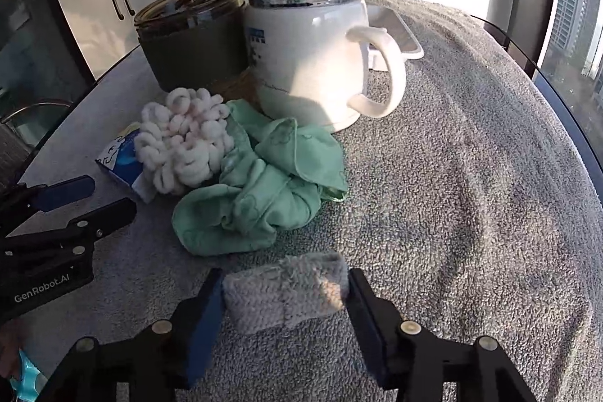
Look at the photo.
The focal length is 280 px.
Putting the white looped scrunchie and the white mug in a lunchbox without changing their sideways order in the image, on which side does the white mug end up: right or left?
right
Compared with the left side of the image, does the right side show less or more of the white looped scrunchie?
less
